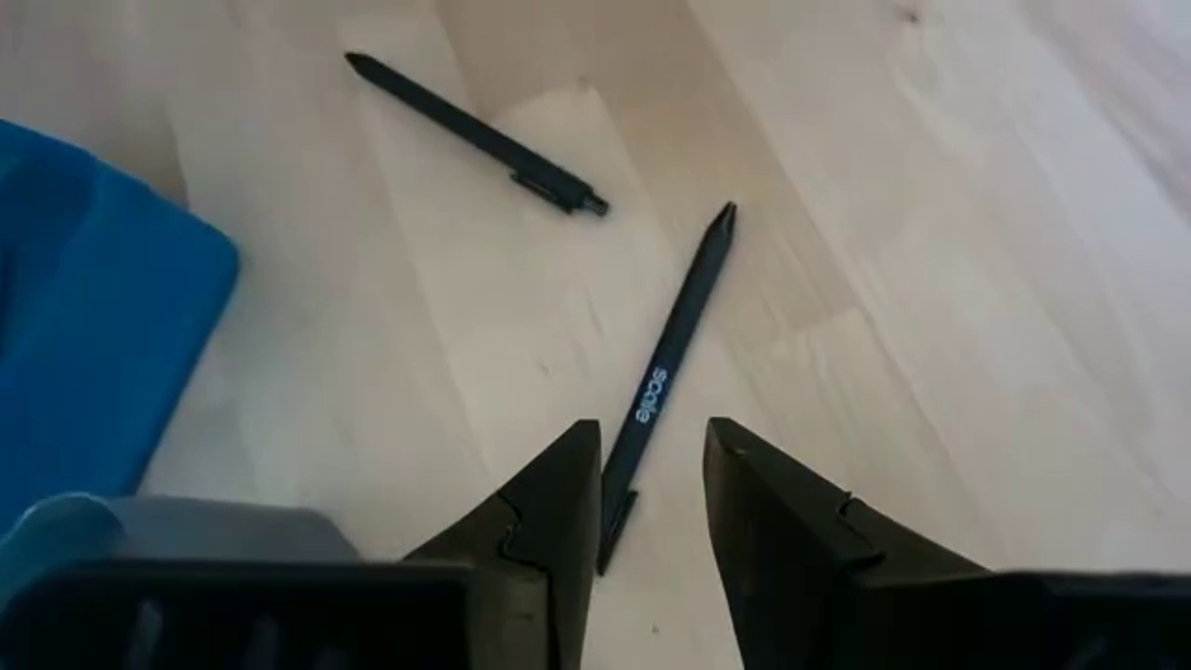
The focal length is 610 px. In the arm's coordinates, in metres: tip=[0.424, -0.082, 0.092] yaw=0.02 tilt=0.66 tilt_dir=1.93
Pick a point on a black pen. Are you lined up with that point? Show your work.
Black pen: pixel (540, 175)
Going straight down, the gripper lands at: (706, 472)
Offset right in the picture ≈ -0.056 m
Offset up in the picture ≈ 0.110 m
Picture right, in the arm's axes = (cos(yaw), sin(yaw)) = (cos(0.02), sin(0.02)) = (1.000, 0.020)
Picture up, in the arm's axes = (-sin(yaw), cos(yaw)) = (-0.020, 1.000)
Move = offset right × picture right + offset up × picture up = -0.056 × (1.000, 0.020) + 0.110 × (-0.020, 1.000) = (-0.058, 0.109) m
Target = tip + move = (0.424, -0.082) + (-0.058, 0.109) = (0.366, 0.027) m
Distance to move = √((-0.058)² + 0.109²) = 0.123 m
Lined up (within 0.02 m)? 0.123 ≥ 0.02, so no
